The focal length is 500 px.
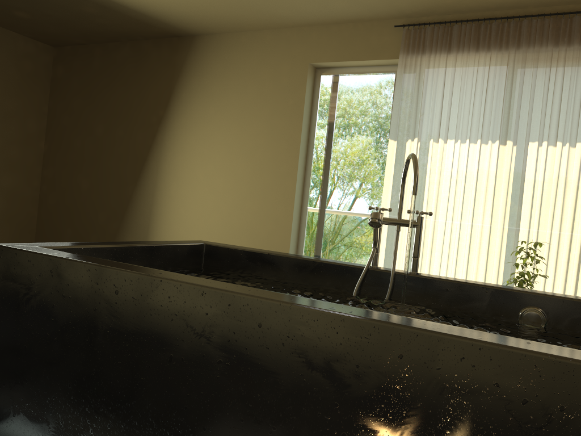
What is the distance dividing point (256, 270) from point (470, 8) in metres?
2.96

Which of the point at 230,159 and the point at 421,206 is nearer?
the point at 421,206

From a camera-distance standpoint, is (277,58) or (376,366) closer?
(376,366)

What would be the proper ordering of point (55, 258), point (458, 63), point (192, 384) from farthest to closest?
point (458, 63) > point (55, 258) > point (192, 384)

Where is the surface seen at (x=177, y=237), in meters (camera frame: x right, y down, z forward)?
(-1.18, 0.29, 5.28)

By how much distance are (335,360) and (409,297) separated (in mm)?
976

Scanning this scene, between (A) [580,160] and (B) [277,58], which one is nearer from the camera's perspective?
(A) [580,160]

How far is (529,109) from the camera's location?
3.76 m

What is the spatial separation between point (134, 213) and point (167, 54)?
1.77 metres

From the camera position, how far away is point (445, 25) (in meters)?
4.08

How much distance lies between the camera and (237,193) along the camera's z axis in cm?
497

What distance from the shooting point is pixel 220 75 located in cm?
512

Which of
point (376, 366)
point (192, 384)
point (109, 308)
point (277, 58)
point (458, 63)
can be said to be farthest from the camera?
point (277, 58)

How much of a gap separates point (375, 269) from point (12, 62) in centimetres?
558

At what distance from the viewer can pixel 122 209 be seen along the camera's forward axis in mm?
5651

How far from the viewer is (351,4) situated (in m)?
4.11

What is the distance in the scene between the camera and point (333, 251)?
184 inches

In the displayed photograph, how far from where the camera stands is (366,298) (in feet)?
6.31

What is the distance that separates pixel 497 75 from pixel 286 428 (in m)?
3.57

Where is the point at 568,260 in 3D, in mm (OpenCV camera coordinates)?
(1995, 362, 3606)

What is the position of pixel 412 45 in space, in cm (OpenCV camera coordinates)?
(102, -137, 420)

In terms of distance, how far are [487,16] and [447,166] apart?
122 centimetres

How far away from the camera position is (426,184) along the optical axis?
4.10m
